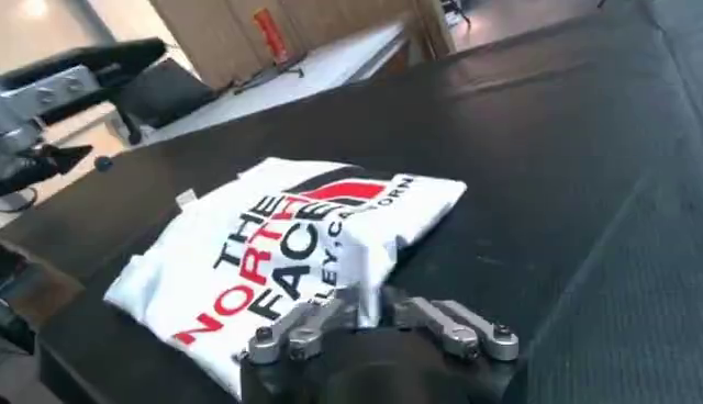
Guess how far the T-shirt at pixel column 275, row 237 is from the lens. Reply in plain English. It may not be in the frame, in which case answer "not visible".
It's about 27.2cm away.

